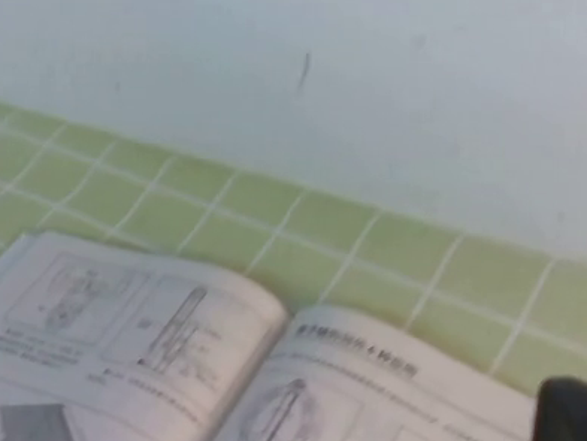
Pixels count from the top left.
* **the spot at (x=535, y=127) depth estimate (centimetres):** 39.7
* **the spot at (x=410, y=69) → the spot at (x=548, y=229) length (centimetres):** 11.3
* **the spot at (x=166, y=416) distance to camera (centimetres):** 39.3
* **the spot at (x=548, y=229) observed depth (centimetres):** 45.0
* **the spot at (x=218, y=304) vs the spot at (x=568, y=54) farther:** spot at (x=218, y=304)
